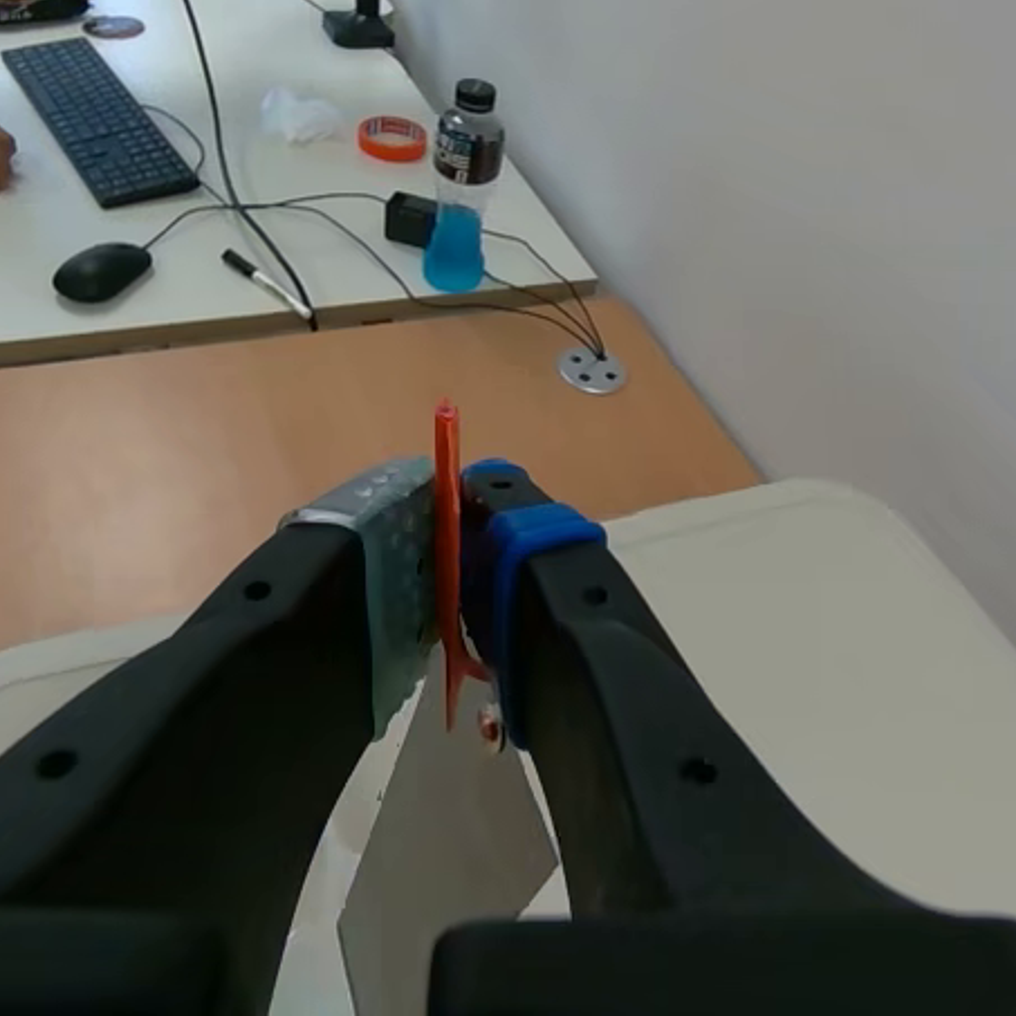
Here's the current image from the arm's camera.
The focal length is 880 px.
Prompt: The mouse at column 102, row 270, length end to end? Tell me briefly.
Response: 10.3 cm or so.

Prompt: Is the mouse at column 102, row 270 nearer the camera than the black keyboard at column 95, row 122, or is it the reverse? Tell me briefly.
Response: The mouse.

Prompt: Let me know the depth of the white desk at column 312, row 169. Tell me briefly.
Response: 109.8 cm.

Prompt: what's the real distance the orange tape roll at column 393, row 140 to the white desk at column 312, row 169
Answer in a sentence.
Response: It comes to 13.1 cm.

